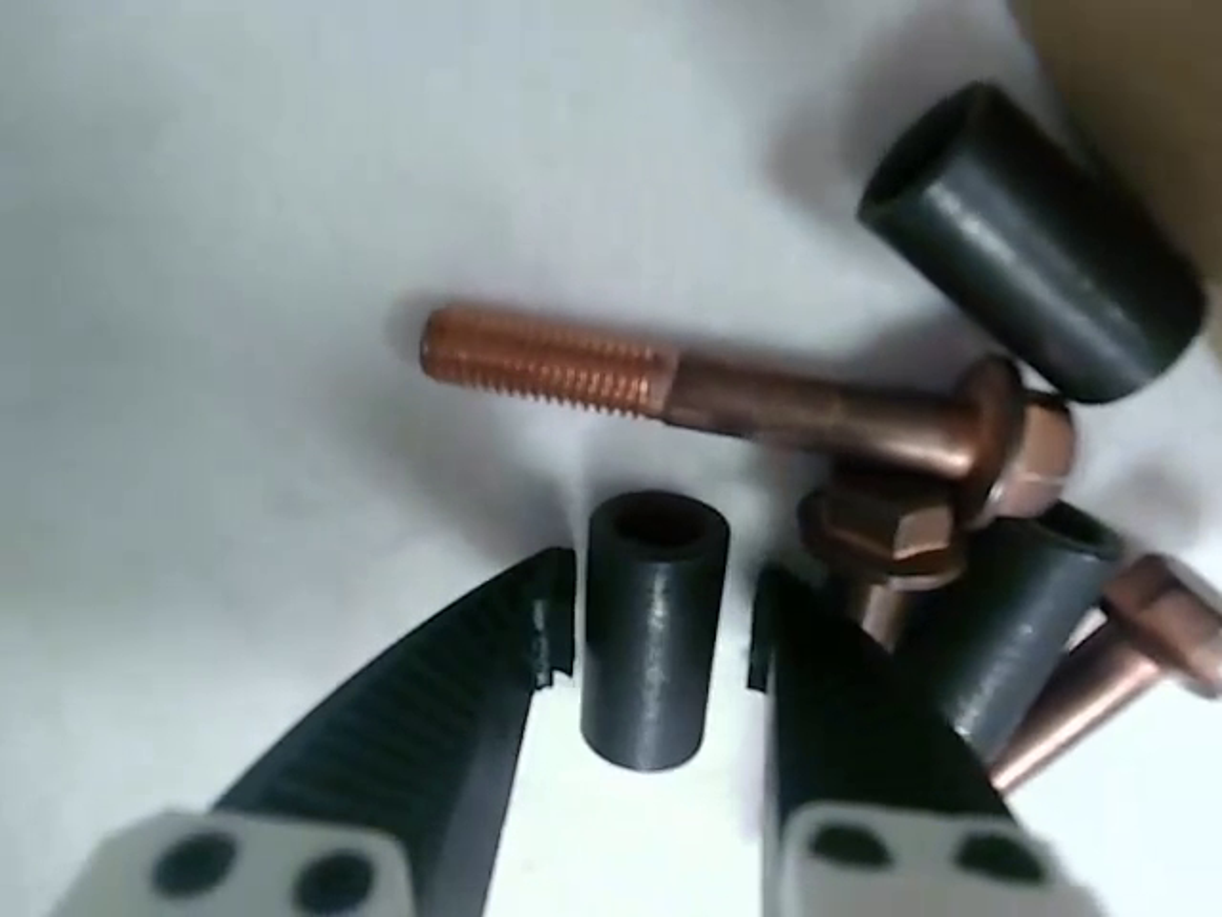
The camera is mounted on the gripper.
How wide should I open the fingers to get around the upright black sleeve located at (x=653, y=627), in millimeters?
Roughly 16 mm.
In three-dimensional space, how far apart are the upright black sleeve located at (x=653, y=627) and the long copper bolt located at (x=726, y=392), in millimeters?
Around 30 mm, point to point.
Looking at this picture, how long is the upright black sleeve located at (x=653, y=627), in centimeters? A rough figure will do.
I make the upright black sleeve located at (x=653, y=627) about 4 cm.
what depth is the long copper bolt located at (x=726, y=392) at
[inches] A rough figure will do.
4 in.
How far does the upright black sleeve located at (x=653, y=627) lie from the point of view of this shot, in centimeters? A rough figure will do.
The upright black sleeve located at (x=653, y=627) sits about 10 cm away.
